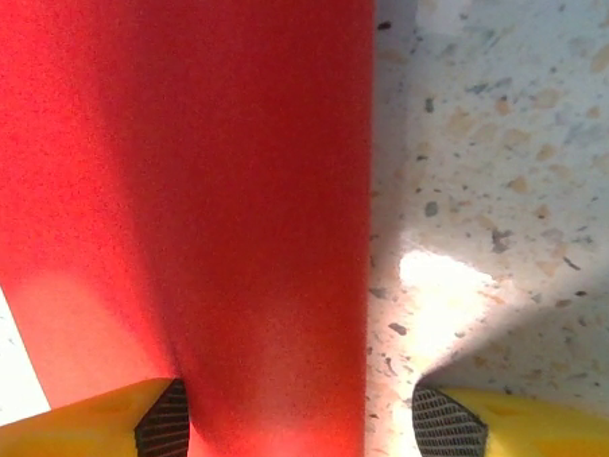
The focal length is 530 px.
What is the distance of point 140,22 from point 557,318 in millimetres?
70

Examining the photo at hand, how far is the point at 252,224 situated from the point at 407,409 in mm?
45

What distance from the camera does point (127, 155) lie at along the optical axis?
0.267ft

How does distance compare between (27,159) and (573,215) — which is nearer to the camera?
(573,215)

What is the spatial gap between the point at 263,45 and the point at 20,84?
0.046m

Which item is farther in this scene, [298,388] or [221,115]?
[298,388]

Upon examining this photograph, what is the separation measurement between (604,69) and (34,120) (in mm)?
83

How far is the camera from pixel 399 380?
0.091m

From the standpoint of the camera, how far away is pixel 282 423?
0.097 meters

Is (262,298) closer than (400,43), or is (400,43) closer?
(400,43)

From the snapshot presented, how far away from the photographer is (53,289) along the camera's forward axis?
11.0 cm

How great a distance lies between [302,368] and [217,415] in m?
0.024

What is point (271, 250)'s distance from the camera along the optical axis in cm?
7.9

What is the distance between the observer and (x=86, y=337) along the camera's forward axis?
0.114 metres

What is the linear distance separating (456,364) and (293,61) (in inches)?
2.11

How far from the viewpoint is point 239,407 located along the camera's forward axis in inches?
3.86

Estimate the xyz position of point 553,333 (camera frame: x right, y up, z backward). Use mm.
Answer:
(35, -15, -76)

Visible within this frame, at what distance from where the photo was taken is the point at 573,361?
0.077 meters

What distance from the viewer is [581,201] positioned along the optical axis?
0.211 ft

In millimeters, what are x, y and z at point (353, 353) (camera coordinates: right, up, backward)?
(8, -21, -88)

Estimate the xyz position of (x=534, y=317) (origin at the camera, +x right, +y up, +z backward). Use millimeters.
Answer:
(33, -13, -75)
